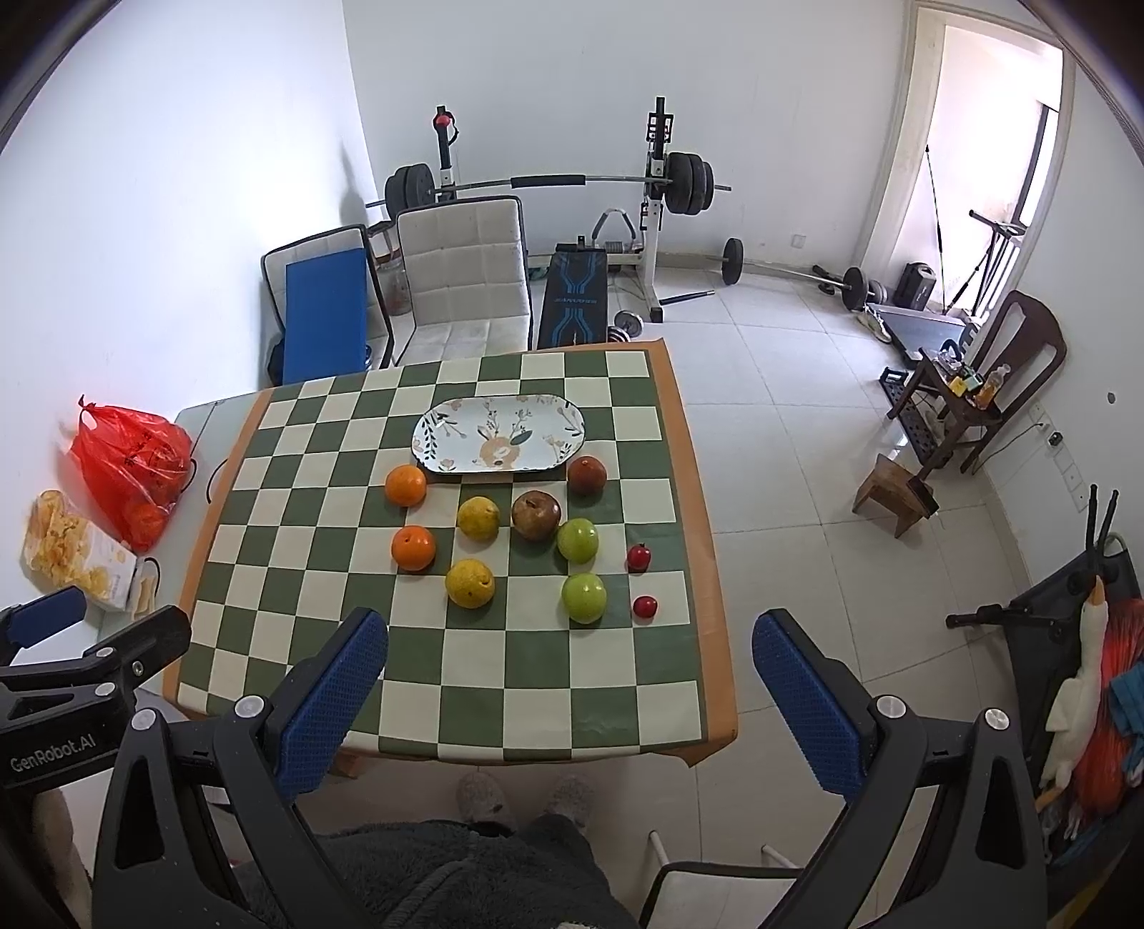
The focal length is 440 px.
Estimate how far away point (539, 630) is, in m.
0.519
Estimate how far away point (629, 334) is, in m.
1.860
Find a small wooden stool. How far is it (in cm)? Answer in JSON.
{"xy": [887, 485], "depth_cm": 123.7}
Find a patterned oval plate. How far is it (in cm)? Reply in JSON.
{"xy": [534, 430], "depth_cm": 68.7}
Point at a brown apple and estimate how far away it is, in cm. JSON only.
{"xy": [534, 511], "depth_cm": 55.3}
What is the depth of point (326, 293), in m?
1.104
